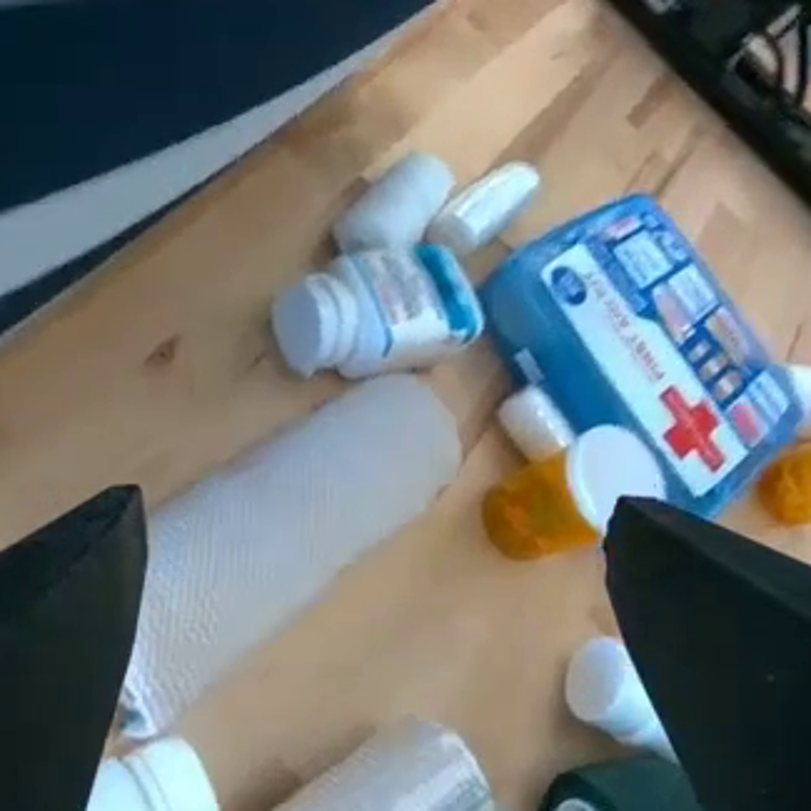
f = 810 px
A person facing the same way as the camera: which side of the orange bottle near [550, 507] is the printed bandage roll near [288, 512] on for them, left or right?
left
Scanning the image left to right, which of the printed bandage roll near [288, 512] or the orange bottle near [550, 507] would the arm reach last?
the orange bottle
